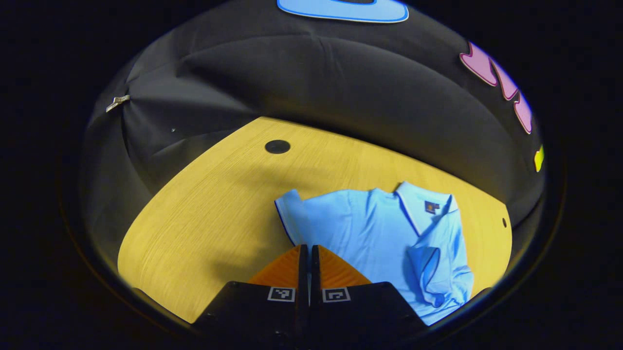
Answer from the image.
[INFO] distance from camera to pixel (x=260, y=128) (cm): 36.4
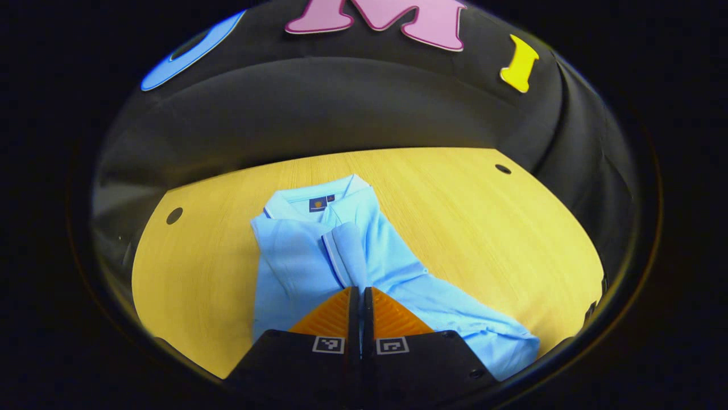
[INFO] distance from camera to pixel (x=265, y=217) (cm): 25.2
